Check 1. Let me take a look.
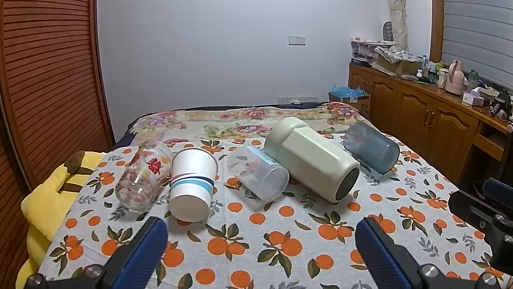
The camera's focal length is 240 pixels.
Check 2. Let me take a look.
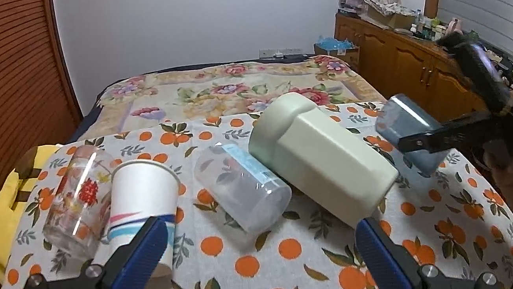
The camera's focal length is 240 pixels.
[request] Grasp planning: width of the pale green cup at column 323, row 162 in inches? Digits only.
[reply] 2.9
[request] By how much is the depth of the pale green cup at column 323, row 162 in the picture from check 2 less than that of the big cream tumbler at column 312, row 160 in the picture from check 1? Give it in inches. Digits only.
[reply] 4.9
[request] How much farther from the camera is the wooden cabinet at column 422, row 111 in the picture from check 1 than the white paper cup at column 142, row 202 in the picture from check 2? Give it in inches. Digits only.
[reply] 48.7
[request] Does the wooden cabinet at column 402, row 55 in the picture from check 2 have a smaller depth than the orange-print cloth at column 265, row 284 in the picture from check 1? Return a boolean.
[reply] False
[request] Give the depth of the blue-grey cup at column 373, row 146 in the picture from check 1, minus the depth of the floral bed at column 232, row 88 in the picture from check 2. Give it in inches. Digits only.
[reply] -26.7
